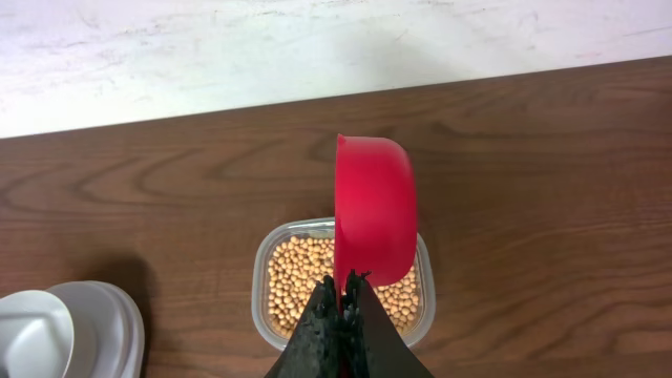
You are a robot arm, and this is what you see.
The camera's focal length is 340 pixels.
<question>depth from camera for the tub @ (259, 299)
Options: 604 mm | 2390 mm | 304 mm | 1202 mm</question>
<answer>304 mm</answer>
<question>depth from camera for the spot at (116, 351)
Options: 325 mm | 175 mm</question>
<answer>325 mm</answer>
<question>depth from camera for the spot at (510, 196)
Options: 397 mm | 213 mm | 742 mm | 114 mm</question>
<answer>397 mm</answer>
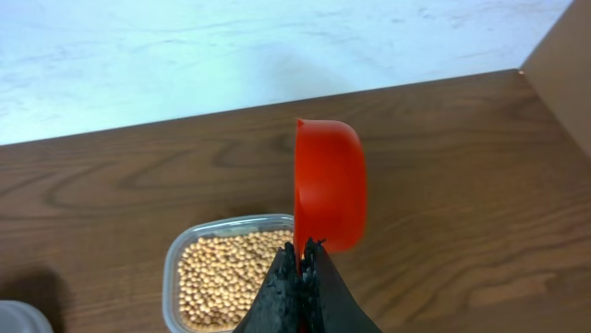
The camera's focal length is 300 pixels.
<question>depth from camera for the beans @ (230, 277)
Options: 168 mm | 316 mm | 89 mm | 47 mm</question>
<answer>316 mm</answer>
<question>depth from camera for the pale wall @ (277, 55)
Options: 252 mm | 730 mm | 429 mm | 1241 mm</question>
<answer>429 mm</answer>
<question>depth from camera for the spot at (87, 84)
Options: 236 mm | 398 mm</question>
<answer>398 mm</answer>
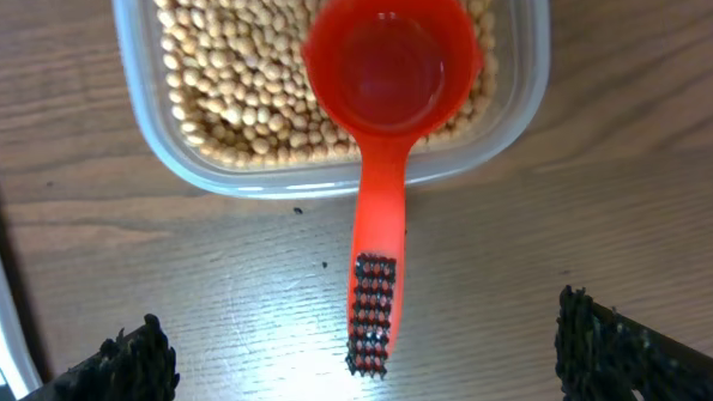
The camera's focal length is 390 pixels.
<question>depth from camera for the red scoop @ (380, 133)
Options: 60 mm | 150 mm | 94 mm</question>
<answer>150 mm</answer>
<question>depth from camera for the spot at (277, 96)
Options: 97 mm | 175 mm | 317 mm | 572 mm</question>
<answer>175 mm</answer>
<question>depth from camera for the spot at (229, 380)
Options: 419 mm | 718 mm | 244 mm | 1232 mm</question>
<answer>244 mm</answer>
